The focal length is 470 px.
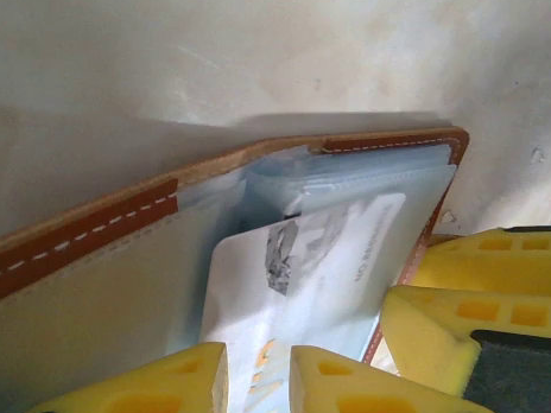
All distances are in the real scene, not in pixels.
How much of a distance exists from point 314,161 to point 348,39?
0.026 meters

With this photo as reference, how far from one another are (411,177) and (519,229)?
77mm

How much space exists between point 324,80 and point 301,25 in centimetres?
1.4

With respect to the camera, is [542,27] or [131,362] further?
[542,27]

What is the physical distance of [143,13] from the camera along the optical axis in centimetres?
6.9

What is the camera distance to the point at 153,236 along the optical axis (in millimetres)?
83

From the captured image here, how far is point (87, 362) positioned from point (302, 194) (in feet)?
0.167

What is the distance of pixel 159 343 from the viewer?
3.94 inches

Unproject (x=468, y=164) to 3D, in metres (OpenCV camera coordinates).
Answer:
(0.064, -0.014, 0.157)

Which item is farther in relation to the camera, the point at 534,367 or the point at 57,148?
the point at 534,367

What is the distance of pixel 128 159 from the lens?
0.263 feet

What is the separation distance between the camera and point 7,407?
0.076 metres

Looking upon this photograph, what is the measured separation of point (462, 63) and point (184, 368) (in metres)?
0.103

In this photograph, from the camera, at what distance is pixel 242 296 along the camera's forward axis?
0.092 m

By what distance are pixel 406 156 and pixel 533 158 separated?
0.325ft

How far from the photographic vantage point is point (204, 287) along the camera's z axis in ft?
0.324

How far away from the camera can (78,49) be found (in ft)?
0.216

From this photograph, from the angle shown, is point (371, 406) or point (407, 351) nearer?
point (371, 406)

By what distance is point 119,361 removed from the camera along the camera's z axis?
0.093 meters

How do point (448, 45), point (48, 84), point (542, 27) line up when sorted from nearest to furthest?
1. point (48, 84)
2. point (448, 45)
3. point (542, 27)

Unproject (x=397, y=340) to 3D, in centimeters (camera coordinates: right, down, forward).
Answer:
(3.6, 3.9, 13.9)

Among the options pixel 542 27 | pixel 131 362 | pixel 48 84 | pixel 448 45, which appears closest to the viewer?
pixel 48 84

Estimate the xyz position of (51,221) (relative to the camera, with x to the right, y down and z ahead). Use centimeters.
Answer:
(-3.7, 0.2, 7.5)
